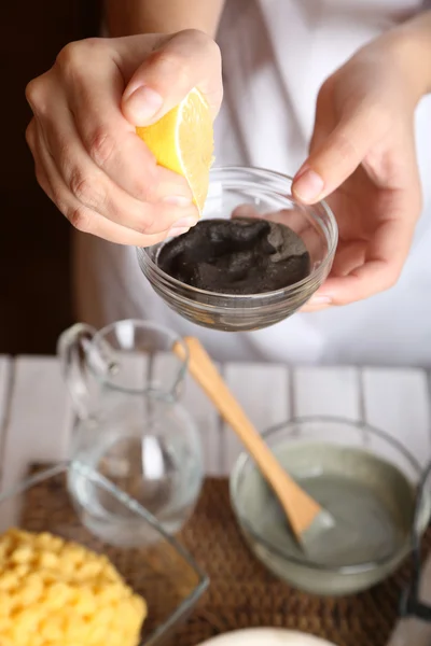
<question>How wide does the hand have to open to take the glass bowl at [266, 208]?
A) 26.2 cm
B) 8.5 cm
C) 14.9 cm</question>
<answer>B</answer>
<question>What's farther from the viewpoint: the lemon half or the glass jug?
A) the lemon half
B) the glass jug</question>
<answer>B</answer>
<question>Estimate the distance that separates the glass jug at [131, 421] and the glass bowl at [266, 208].
A) 18.6 cm
B) 9.7 cm
C) 5.1 cm</question>
<answer>A</answer>
